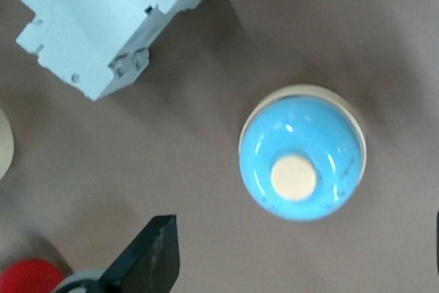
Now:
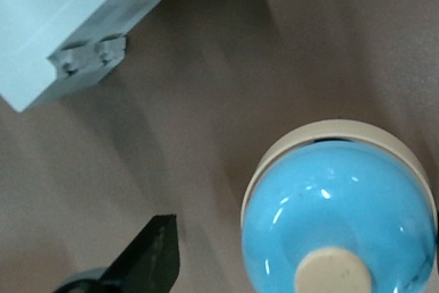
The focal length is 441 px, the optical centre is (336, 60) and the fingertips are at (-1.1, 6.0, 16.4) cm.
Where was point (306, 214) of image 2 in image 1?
[276, 141]
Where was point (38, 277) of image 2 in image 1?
[108, 224]
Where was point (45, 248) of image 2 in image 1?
[113, 201]
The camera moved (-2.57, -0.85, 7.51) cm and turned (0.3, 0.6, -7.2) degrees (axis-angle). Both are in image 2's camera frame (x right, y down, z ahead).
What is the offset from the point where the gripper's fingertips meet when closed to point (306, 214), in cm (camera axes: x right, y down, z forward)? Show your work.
In image 1: (276, 141)
Lens distortion: small
Without the rotation = (276, 141) rotated by (-0.3, -0.6, 7.2) degrees = (261, 135)
Parallax in y = 135 - 214 = -79 px
Pixels from centre = 135 - 60 = 75 px
Depth = (focal length * move down - pixels from centre * move ahead) / parallax = (441 * (-0.85) - 75 * 7.51) / (-79) = (-374.85 - 563.25) / (-79) = -938.1 / (-79) = 11.9 cm
Right of the camera = (x - centre x) * depth / focal length = (306 - 336) * 11.9 / 441 = -0.8 cm
Down from the camera = (y - centre y) * depth / focal length = (214 - 60) * 11.9 / 441 = 4.2 cm
From the fingertips = (right, down, depth) - fingertips = (-0.8, 4.2, 11.9) - (-1.1, 6.0, 16.4) = (0.3, -1.8, -4.5) cm
Between the fingers? no
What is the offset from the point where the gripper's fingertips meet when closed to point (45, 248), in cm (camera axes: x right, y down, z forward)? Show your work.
In image 1: (113, 201)
Lens distortion: small
Without the rotation = (113, 201) rotated by (-0.3, -0.6, 7.2) degrees = (91, 175)
Parallax in y = 175 - 248 = -73 px
Pixels from centre = 175 - 60 = 115 px
Depth = (focal length * move down - pixels from centre * move ahead) / parallax = (441 * (-0.85) - 115 * 7.51) / (-73) = (-374.85 - 863.65) / (-73) = -1238.5 / (-73) = 17.0 cm
Right of the camera ~ -11.4 cm
Down from the camera ~ 7.3 cm
From the fingertips = (right, down, depth) - fingertips = (-11.4, 7.3, 17.0) - (-1.1, 6.0, 16.4) = (-10.3, 1.3, 0.6) cm
Between the fingers? no
